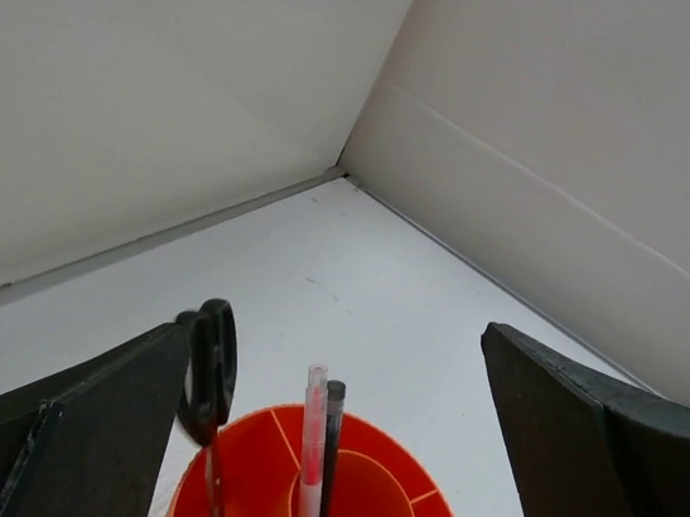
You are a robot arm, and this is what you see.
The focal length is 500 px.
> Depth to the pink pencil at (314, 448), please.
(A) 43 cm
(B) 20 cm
B
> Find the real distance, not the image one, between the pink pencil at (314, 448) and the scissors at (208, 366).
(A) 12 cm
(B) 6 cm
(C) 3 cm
B
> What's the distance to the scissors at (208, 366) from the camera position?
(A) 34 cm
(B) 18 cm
B
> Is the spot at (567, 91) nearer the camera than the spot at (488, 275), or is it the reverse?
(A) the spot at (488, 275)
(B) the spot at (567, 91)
B
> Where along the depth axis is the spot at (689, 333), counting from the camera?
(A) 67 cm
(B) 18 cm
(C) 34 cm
A
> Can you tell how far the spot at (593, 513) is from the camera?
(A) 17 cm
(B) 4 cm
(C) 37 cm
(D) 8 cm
D
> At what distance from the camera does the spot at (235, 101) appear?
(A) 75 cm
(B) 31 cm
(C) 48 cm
C
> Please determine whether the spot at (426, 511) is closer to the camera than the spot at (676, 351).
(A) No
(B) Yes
B
